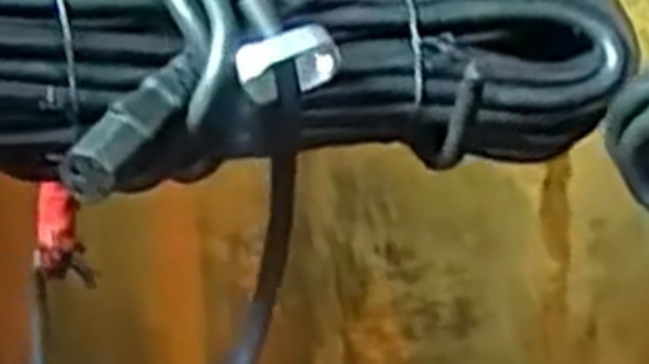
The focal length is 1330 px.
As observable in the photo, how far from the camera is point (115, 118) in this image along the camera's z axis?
0.388m

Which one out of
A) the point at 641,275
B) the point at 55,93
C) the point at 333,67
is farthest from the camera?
the point at 641,275

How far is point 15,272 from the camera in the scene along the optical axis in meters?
1.668

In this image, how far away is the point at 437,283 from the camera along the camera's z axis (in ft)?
4.346

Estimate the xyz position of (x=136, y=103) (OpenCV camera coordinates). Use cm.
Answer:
(-5.7, -2.4, 39.7)

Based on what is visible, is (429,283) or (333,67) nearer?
(333,67)

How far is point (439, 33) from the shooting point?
18.52 inches

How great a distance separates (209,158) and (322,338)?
99.0 centimetres

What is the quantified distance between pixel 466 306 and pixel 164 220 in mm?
346

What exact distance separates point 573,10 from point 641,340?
840 millimetres

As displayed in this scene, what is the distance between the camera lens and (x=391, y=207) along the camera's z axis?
132.1 cm

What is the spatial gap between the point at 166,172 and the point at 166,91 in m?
0.040

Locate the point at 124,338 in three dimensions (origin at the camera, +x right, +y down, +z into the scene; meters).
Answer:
(-0.236, 0.185, 1.551)

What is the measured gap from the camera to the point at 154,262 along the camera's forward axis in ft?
4.876

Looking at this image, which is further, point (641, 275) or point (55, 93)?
point (641, 275)

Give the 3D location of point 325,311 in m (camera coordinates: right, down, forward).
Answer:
(0.000, 0.136, 1.394)

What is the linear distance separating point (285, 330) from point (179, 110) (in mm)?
1031

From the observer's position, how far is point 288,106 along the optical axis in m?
0.439

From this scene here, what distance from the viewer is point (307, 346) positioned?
55.74 inches

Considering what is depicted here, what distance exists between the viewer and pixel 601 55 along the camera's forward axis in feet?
1.562

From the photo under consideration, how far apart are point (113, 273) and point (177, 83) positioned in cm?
113.3

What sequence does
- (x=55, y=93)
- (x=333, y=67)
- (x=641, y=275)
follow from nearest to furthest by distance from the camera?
(x=55, y=93) < (x=333, y=67) < (x=641, y=275)
